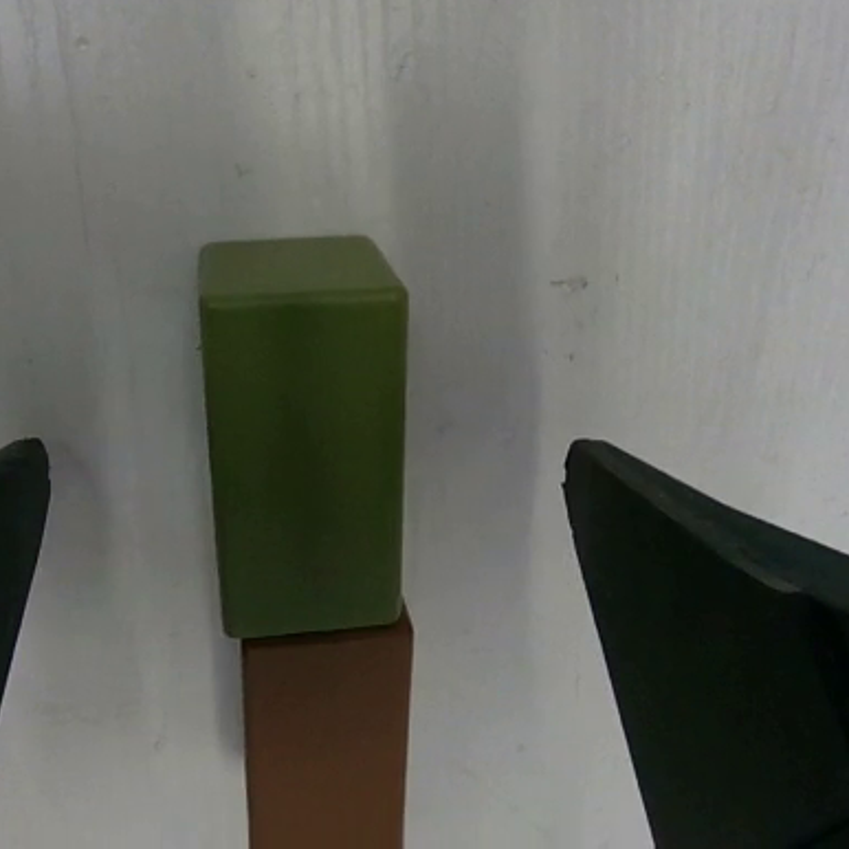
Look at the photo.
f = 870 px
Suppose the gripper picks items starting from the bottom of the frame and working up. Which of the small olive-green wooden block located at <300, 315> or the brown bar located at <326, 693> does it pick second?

the small olive-green wooden block

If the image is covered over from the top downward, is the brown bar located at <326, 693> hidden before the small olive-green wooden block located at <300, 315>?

no

